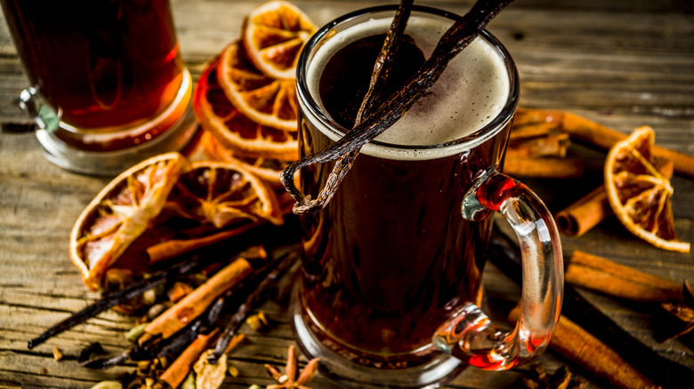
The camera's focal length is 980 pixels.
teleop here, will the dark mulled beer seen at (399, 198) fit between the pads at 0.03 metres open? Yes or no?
No.
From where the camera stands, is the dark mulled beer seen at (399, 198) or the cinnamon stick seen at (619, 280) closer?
dark mulled beer
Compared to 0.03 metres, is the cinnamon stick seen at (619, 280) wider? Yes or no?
No.
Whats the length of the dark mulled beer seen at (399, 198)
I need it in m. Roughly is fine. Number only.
0.12
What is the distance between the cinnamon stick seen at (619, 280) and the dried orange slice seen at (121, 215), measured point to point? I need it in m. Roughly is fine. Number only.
0.20
